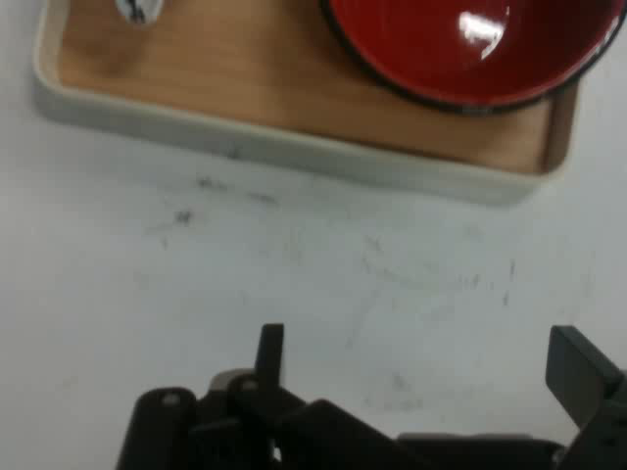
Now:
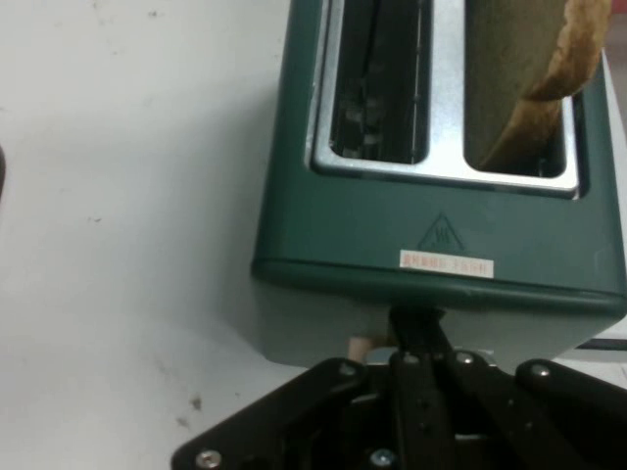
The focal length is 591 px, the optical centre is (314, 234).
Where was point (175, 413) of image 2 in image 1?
out of view
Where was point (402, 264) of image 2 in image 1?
out of view
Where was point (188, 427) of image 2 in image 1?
out of view
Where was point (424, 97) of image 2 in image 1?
out of view
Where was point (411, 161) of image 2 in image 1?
out of view
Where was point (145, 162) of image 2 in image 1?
out of view
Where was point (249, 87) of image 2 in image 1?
out of view
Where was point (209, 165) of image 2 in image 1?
out of view
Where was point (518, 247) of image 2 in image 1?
out of view
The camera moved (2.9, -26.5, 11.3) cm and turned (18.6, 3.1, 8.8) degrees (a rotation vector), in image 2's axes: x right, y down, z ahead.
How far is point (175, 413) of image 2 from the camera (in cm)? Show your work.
In image 1: out of view, so can't triangulate
Depth ≈ 33.4 cm
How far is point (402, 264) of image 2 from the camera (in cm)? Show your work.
In image 1: out of view, so can't triangulate
Depth ≈ 20.0 cm
